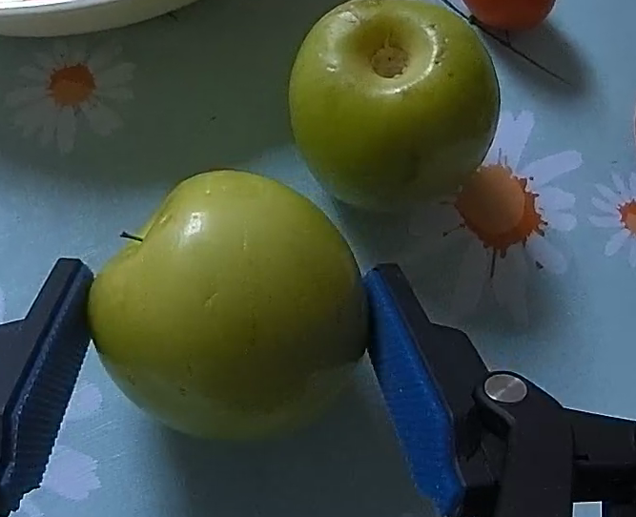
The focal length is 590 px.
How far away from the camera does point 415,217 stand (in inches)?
6.39

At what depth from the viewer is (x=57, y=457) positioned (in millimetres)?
128

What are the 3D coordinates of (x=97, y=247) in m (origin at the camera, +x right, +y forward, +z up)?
(-0.057, 0.147, 0.002)

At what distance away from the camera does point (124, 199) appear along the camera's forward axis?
0.152 m

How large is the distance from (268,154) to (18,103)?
7.8 centimetres

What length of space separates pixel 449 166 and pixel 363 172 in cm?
2.0

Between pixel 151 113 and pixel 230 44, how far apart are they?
0.114 ft

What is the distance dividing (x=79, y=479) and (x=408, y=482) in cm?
7.9

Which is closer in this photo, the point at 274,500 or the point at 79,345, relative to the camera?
the point at 79,345

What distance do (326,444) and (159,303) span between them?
64 mm

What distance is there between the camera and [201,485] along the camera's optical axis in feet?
0.434

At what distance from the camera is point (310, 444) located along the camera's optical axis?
13.9 centimetres

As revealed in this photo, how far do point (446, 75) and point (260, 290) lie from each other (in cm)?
6.2

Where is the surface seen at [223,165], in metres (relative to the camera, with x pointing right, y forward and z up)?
(-0.026, 0.159, 0.026)

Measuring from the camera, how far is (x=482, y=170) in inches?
6.70

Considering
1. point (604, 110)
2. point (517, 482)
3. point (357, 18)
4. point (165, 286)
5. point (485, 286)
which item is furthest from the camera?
point (604, 110)

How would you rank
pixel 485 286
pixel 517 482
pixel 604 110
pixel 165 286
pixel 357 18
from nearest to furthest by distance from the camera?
pixel 517 482 < pixel 165 286 < pixel 357 18 < pixel 485 286 < pixel 604 110

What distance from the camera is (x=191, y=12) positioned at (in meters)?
0.174

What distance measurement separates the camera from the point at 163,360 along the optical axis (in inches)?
3.82

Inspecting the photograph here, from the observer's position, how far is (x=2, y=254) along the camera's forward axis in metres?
0.142

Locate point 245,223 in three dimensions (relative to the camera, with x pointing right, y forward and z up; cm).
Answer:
(-1.2, 10.0, 0.6)

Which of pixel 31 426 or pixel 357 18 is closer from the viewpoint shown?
pixel 31 426

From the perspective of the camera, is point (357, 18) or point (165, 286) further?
point (357, 18)
